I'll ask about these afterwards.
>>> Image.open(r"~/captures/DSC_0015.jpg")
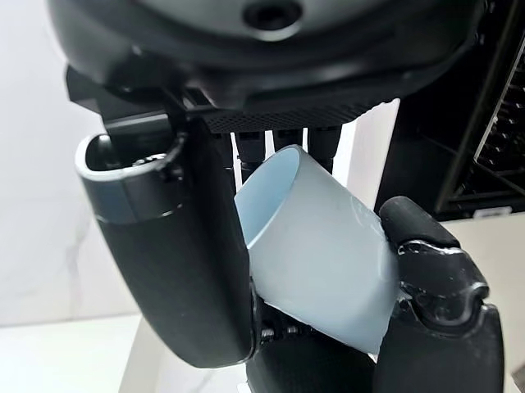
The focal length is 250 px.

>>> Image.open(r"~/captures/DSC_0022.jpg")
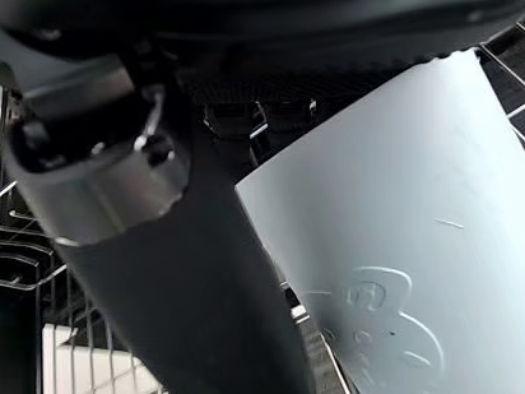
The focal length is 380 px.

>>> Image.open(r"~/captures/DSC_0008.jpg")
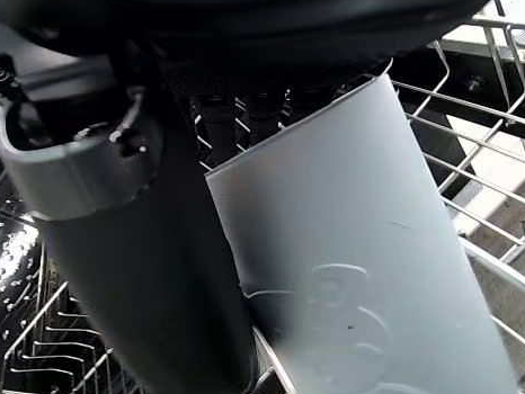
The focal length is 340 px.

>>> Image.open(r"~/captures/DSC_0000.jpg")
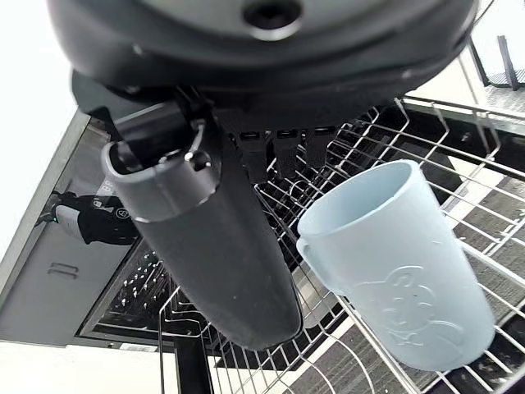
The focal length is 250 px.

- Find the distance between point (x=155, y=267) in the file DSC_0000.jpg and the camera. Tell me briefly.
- About 343 mm.
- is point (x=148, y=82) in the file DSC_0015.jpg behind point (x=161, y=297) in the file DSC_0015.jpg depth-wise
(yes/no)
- no
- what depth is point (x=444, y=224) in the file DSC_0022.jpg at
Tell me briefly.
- Approximately 80 mm.
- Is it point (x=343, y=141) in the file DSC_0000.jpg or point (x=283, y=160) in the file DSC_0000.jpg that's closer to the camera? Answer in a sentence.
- It looks like point (x=283, y=160) in the file DSC_0000.jpg is nearer.
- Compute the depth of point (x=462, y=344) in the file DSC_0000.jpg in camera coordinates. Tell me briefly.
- 125 mm, roughly.
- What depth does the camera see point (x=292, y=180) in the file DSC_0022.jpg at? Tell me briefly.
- Depth: 87 mm.
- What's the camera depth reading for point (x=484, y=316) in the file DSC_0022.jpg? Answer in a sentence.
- Its depth is about 82 mm.
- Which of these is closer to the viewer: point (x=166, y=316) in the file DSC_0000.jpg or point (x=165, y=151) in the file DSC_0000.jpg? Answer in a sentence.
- Point (x=165, y=151) in the file DSC_0000.jpg is the nearer one.
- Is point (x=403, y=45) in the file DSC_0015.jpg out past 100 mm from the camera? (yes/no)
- no
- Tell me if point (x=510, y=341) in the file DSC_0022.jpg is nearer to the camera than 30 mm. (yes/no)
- no
